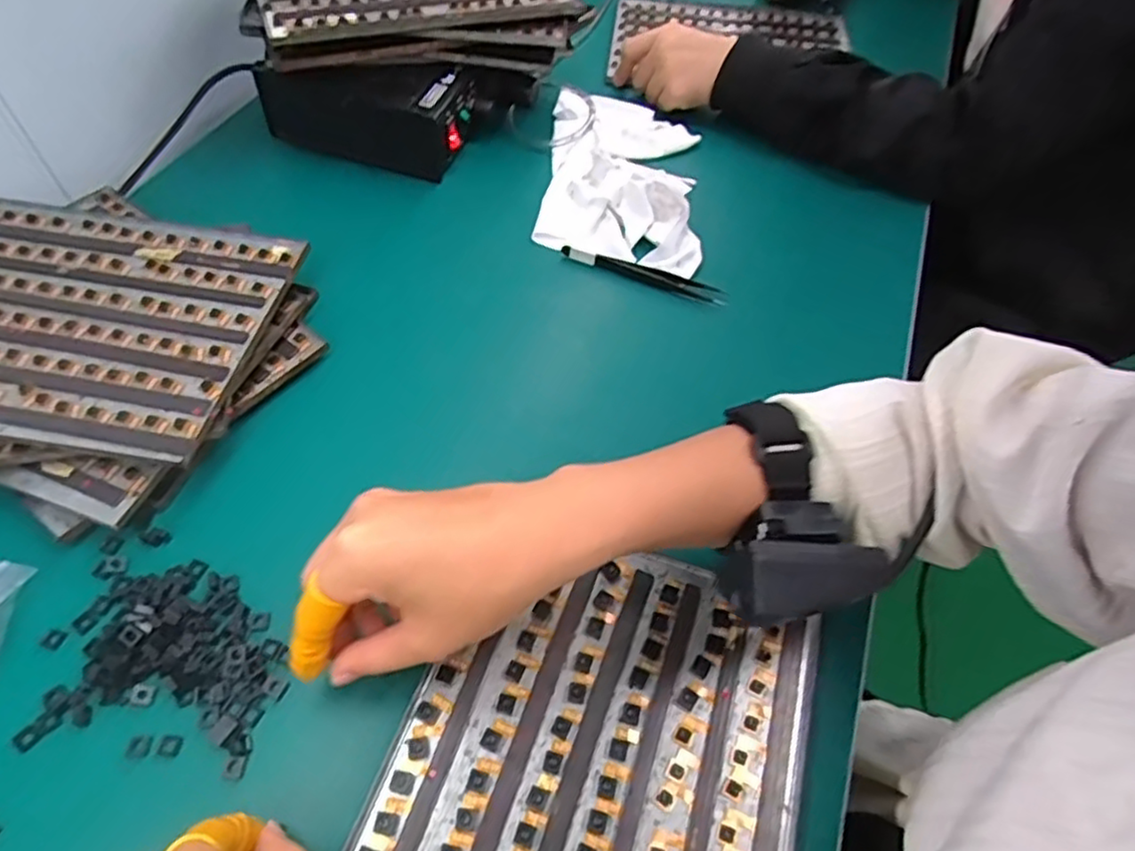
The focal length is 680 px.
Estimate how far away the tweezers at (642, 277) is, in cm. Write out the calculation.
Edges: (561, 249), (722, 299)
Actual size across the line of sight ≈ 12.7 cm
Size in pixels = sqrt((722 - 561)^2 + (299 - 249)^2) = 169 px
Distance = focal length * actual size / size in pixels = 680 * 12.7 / 169 = 51.1 cm
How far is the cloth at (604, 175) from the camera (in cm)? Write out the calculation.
Edges: (534, 225), (702, 261)
Actual size across the line of sight ≈ 14.4 cm
Size in pixels = sqrt((702 - 534)^2 + (261 - 225)^2) = 172 px
Distance = focal length * actual size / size in pixels = 680 * 14.4 / 172 = 56.9 cm
